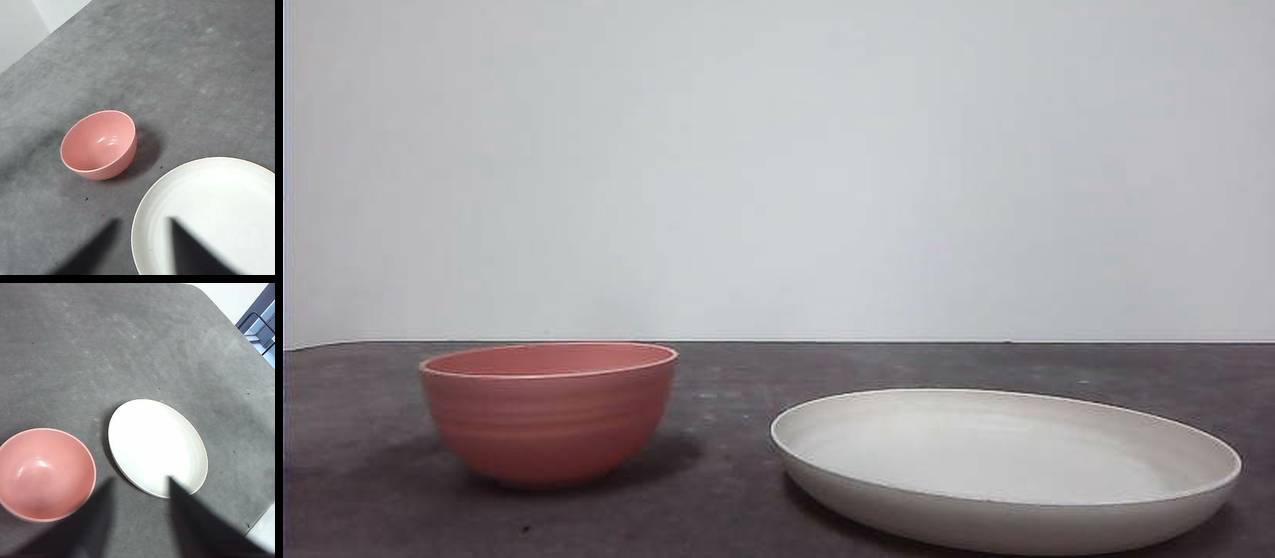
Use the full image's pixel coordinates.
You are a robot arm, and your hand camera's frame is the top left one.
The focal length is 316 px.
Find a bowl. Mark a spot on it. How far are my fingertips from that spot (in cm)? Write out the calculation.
Where the fingertips would meet: at (145, 227), depth ≈ 12.3 cm
Bowl: at (99, 145), depth ≈ 53.0 cm
Ahead = object depth - fingertip depth = 53.0 - 12.3 = 40.7 cm
Right of the fingertips ≈ -7.3 cm
Down from the fingertips ≈ -4.0 cm
Distance = sqrt(ahead^2 + right^2 + down^2) = sqrt(40.7^2 + (-7.3)^2 + (-4.0)^2) = 41.5 cm
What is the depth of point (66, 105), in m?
0.646
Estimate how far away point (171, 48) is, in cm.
66.2
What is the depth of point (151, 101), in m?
0.578
